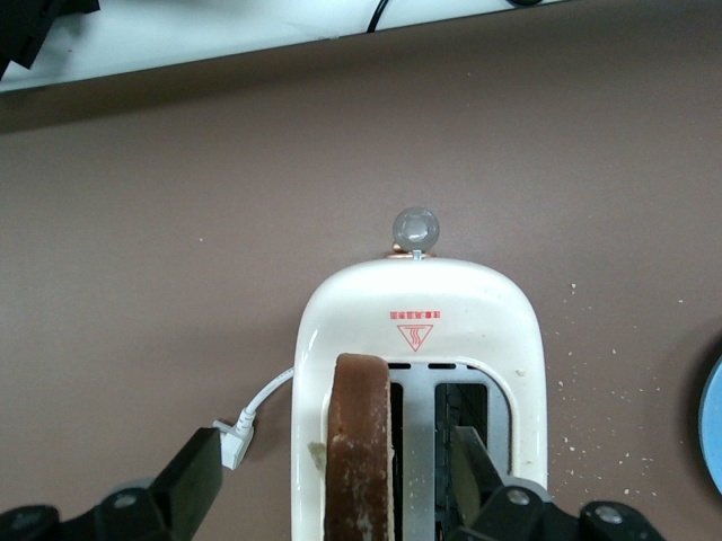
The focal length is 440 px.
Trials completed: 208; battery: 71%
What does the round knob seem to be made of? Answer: Clear plastic or glass
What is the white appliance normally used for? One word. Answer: Toasting
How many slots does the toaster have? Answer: The toaster has two slots.
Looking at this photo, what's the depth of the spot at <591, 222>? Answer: 37 cm
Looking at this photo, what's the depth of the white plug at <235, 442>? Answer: 36 cm
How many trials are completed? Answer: 208 trials
